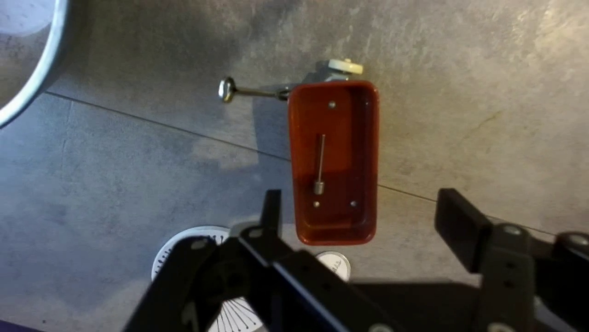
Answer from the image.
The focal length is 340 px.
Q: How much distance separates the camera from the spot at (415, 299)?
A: Approximately 8.9 centimetres.
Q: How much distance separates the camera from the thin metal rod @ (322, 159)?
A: Approximately 20.8 centimetres.
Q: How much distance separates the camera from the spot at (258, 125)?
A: Approximately 23.4 centimetres.
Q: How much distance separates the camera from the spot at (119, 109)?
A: Approximately 23.8 centimetres.
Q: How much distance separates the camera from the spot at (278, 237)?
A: Approximately 11.8 centimetres.
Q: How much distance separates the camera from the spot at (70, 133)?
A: Approximately 24.6 centimetres.
